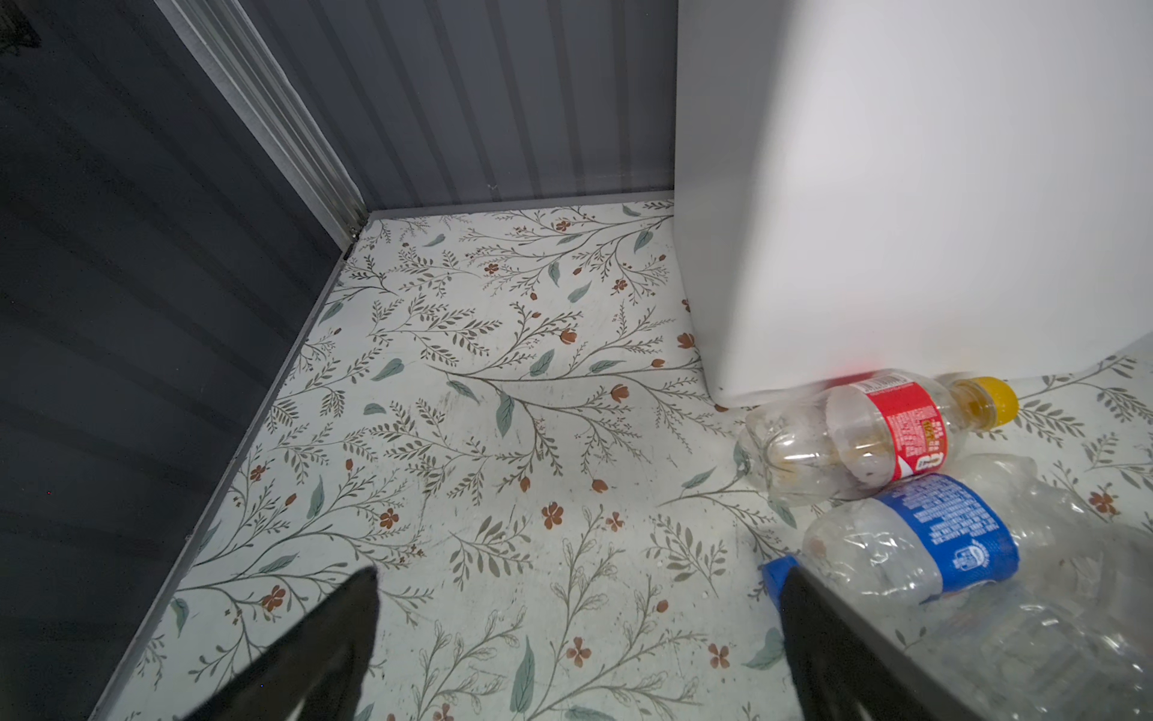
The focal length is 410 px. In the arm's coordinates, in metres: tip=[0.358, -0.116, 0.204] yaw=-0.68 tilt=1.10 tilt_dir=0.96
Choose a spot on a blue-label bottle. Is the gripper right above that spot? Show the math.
Blue-label bottle: pixel (955, 536)
Going straight down, the gripper lands at: (618, 643)
Gap right in the picture ≈ 0.176 m
Gap up in the picture ≈ 0.037 m
Picture right, in the arm's axes = (cos(yaw), sin(yaw)) = (cos(-0.68), sin(-0.68)) = (0.778, -0.629)
Picture up, in the arm's axes = (-sin(yaw), cos(yaw)) = (0.629, 0.778)
Move = gap right * picture right + gap up * picture up = 0.176 * (0.778, -0.629) + 0.037 * (0.629, 0.778) = (0.160, -0.082) m
New position = tip + move = (0.358, -0.116) + (0.160, -0.082) = (0.518, -0.198) m
Length of the move = sqrt(0.160^2 + (-0.082)^2) = 0.180 m
Lined up (within 0.02 m)? 0.180 >= 0.02, so no
